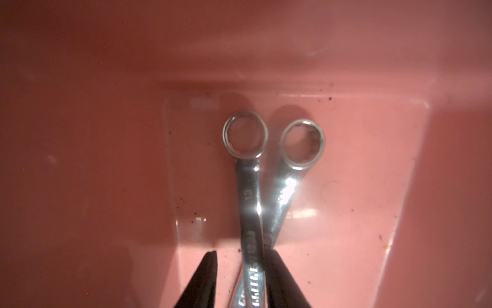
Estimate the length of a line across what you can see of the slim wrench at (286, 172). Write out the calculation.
True size ≈ 5.7 cm
Edges: (263, 218), (313, 121)
Apparent size = √((313 - 263)² + (218 - 121)²) = 109 px
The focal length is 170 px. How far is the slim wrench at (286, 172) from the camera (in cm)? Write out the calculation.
Depth = focal length × true size / apparent size = 170 × 5.7 / 109 = 8.9 cm
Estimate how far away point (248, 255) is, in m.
0.096
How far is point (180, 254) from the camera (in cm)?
10.7
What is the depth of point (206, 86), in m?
0.082
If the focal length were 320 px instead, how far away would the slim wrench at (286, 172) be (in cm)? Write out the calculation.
Depth = focal length × true size / apparent size = 320 × 5.7 / 109 = 16.7 cm
